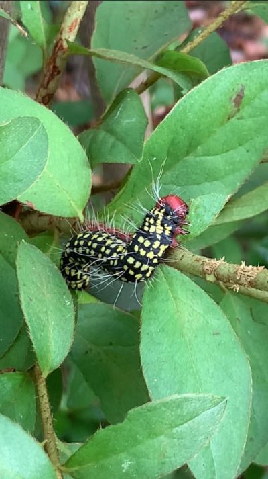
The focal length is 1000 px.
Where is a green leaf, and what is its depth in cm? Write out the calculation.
Location: (149, 439)
Edges: (70, 472), (224, 408)
Size in the image = sqrt((224 - 70)^2 + (472 - 408)^2) = 167 px
Real size ≈ 4.1 cm
Depth = focal length * real size / size in the image = 1000 * 4.1 / 167 = 24.6 cm
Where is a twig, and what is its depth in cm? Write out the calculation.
Location: (47, 421)
Edges: (36, 363), (57, 477)
Size in the image = sqrt((57 - 36)^2 + (477 - 363)^2) = 116 px
Real size ≈ 3.2 cm
Depth = focal length * real size / size in the image = 1000 * 3.2 / 116 = 27.6 cm
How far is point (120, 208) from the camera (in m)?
0.32
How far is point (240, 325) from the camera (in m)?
0.32
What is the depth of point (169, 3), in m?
0.41
